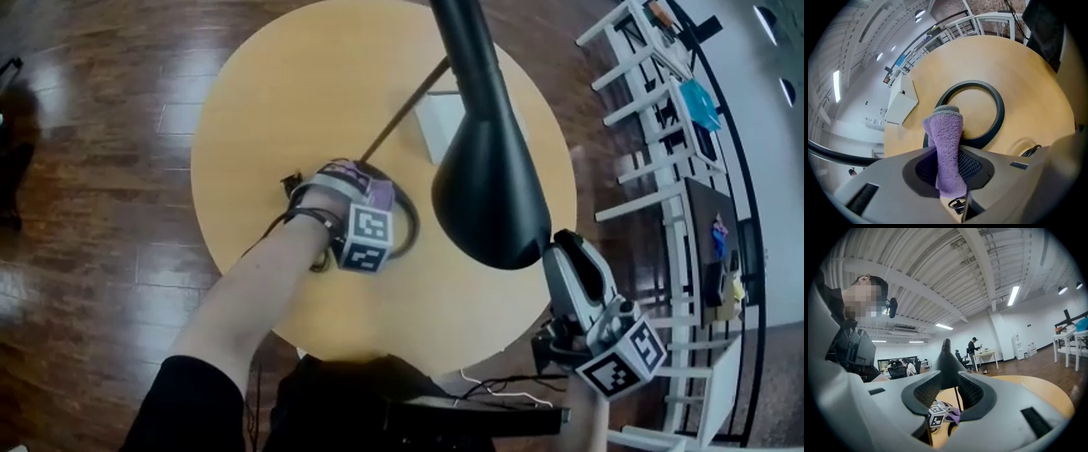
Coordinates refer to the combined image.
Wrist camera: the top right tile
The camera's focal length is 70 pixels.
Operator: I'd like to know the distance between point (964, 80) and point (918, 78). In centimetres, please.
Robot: 26.2 centimetres
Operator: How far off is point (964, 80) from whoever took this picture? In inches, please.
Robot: 6.9 inches
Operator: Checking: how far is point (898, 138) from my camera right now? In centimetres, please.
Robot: 26.5 centimetres
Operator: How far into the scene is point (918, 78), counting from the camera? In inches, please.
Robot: 12.7 inches
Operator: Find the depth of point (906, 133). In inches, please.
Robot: 9.3 inches
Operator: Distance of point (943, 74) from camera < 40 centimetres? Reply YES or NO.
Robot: YES
